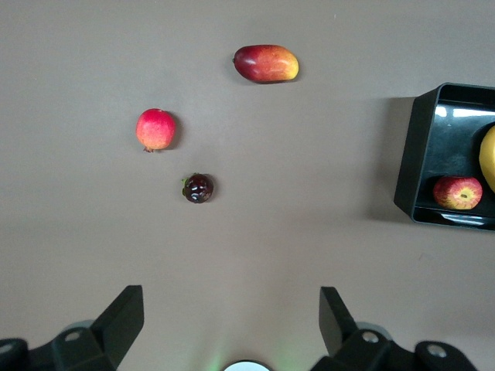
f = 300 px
Which way, left or right in the camera's view, would the larger pinkish-red fruit at column 155, row 127 move if kicked on the side turned away from the apple at column 454, row 192?
Answer:
Right.
After exchanging the two side halves of this picture, would the left half contain the larger pinkish-red fruit at column 155, row 127?
Answer:
No.
With y pointing up, when moving the mouse from the apple at column 454, row 192 to the larger pinkish-red fruit at column 155, row 127, is the vertical offset negative or positive?
Answer:
Positive.
Trimming the image upward from its lower edge, which of the apple at column 454, row 192 or the larger pinkish-red fruit at column 155, row 127 is the last to be trimmed off?
Answer:
The larger pinkish-red fruit.
